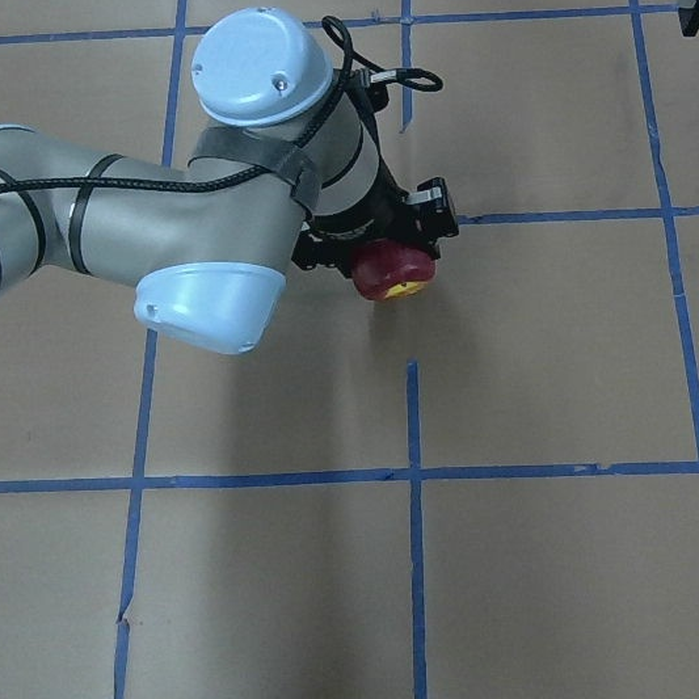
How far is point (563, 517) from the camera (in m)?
0.766
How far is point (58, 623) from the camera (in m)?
0.749
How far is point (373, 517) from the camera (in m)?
0.772
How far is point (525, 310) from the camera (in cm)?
83.8
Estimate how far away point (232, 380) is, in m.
0.829
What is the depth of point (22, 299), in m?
0.871
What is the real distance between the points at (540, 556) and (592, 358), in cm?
17.7
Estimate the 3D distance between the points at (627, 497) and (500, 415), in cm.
12.5
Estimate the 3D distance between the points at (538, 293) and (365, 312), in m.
0.161
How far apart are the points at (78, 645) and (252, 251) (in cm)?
43.2
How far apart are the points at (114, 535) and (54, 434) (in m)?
0.108
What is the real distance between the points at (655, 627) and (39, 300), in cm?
61.4
